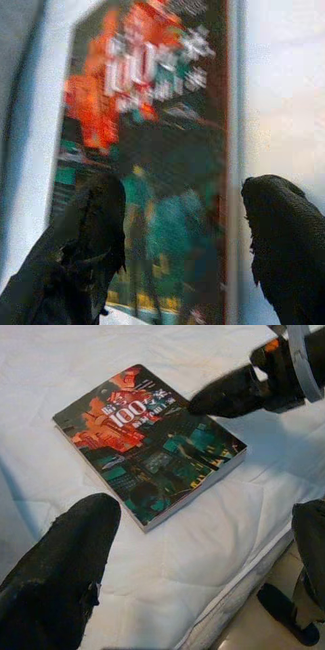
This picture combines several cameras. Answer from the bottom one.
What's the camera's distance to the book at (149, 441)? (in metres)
0.325 m
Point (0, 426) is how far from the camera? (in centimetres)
38.1 cm
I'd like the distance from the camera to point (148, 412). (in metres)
0.346 m
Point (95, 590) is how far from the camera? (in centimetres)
7.9 cm
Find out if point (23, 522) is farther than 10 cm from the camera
Yes
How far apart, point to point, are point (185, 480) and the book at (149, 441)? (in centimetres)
6.9 cm
